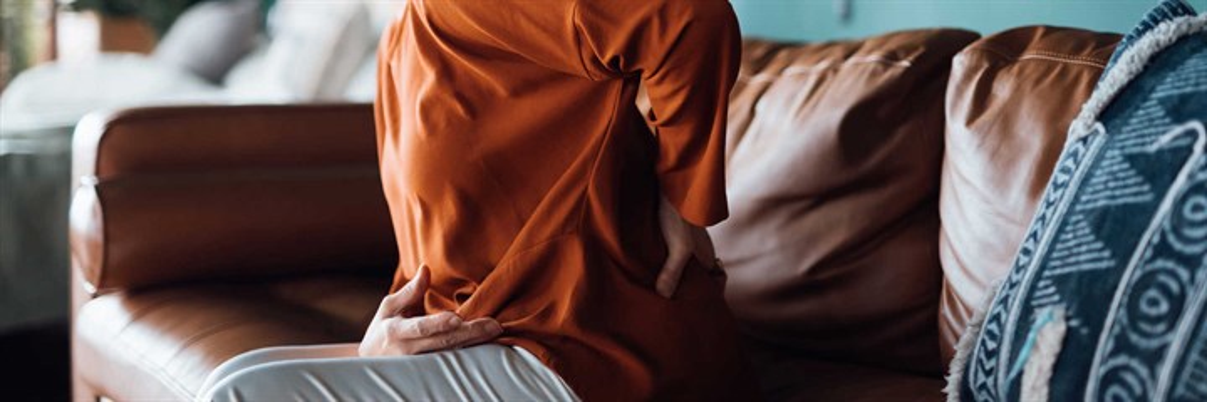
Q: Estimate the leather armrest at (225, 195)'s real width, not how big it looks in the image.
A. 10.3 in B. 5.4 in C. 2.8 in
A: A.
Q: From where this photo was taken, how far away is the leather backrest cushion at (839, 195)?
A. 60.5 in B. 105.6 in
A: B.
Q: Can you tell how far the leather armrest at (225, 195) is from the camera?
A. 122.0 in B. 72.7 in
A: A.
